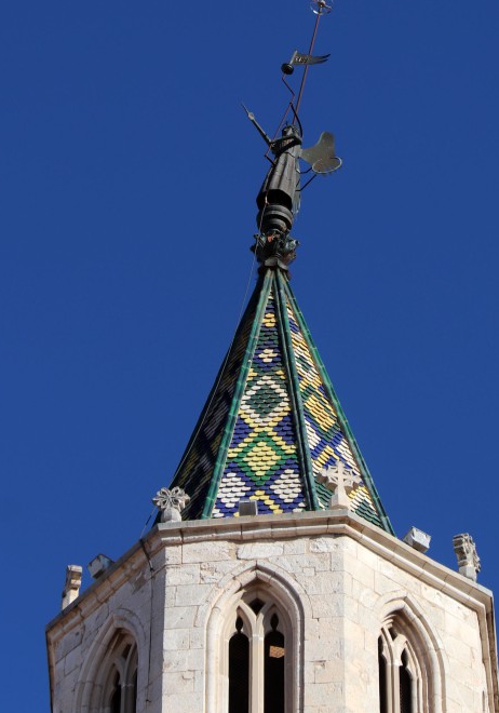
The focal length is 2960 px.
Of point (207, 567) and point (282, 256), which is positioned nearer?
point (207, 567)

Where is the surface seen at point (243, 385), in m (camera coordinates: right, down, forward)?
(-0.07, 0.36, 37.19)

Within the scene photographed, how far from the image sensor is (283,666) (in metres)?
34.0

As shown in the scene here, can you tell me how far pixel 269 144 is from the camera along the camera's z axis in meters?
41.7

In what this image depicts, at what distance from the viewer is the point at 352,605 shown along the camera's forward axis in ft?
110

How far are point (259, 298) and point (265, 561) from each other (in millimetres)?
6209

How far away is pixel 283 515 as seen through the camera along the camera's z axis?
112 ft

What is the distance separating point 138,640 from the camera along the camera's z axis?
33658 mm

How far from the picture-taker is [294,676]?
1288 inches

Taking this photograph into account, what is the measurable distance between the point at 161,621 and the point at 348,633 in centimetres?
213

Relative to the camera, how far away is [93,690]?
34.1 metres

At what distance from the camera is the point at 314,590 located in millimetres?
33395

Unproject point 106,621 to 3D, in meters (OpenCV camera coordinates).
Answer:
(-1.66, 3.08, 34.41)

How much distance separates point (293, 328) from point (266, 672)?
624 cm

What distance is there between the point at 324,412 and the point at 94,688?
5152 mm

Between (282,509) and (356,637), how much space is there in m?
2.15

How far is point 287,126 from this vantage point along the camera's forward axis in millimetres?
41943

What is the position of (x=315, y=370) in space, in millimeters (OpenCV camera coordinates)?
(854, 174, 38057)

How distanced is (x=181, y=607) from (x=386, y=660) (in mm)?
2404
